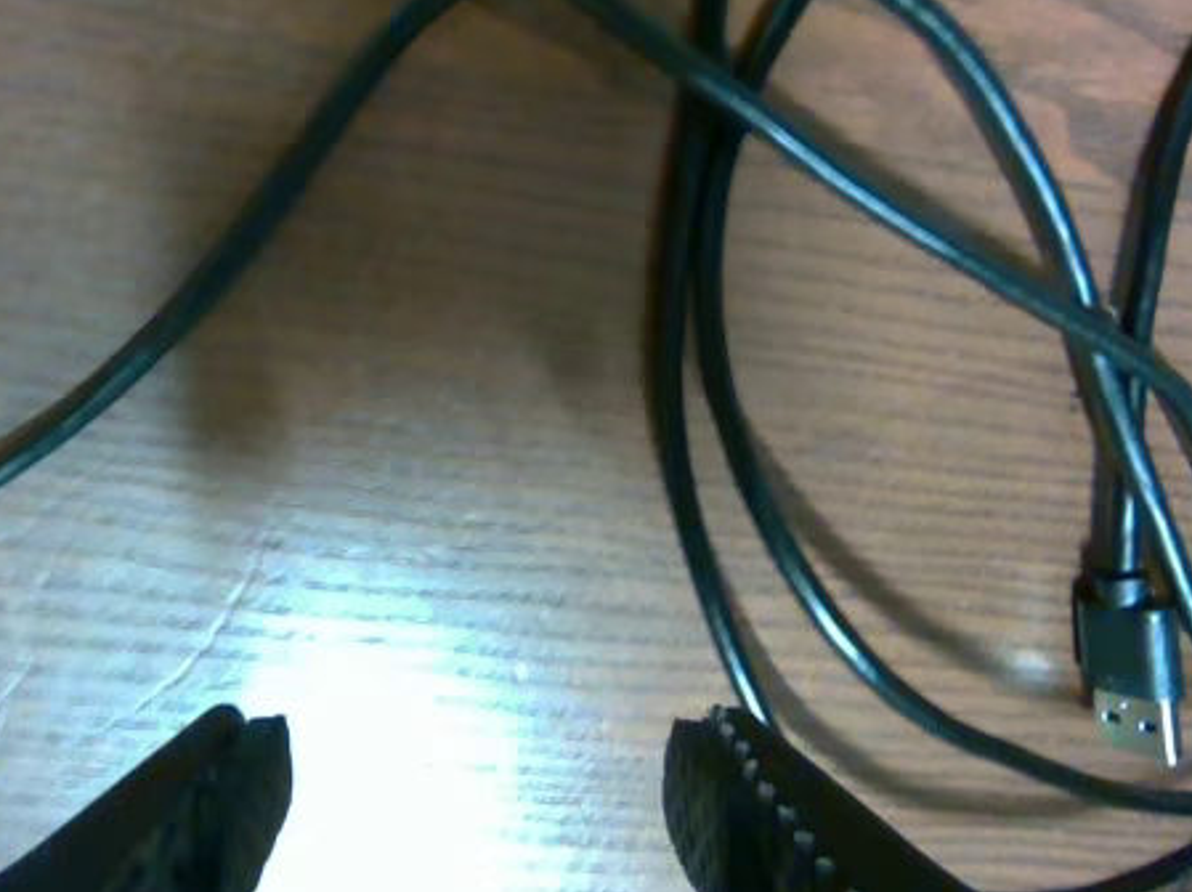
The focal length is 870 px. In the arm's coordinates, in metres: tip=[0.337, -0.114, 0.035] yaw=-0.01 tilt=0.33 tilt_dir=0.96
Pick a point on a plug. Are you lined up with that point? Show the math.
Plug: at (1126, 625)
Going straight down, the gripper lands at: (422, 611)
Offset right in the picture ≈ 0.126 m
Offset up in the picture ≈ -0.007 m
Picture right, in the arm's axes = (cos(yaw), sin(yaw)) = (cos(-0.01), sin(-0.01)) = (1.000, -0.010)
Picture up, in the arm's axes = (-sin(yaw), cos(yaw)) = (0.010, 1.000)
Move = offset right × picture right + offset up × picture up = 0.126 × (1.000, -0.010) + (-0.007) × (0.010, 1.000) = (0.126, -0.008) m
Target = tip + move = (0.337, -0.114) + (0.126, -0.008) = (0.463, -0.122) m
Length of the move = √(0.126² + (-0.008)²) = 0.126 m
Lined up (within 0.02 m)? 0.126 ≥ 0.02, so no
